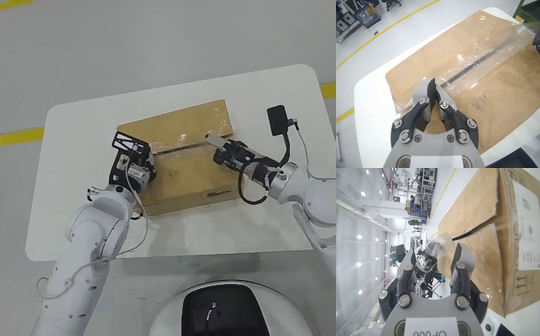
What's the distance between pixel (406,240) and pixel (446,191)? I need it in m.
5.60 m
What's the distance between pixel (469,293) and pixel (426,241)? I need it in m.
2.15 m
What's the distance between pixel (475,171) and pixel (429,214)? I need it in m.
4.70 m
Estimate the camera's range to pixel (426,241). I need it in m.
2.18 m
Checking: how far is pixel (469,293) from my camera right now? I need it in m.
0.06 m
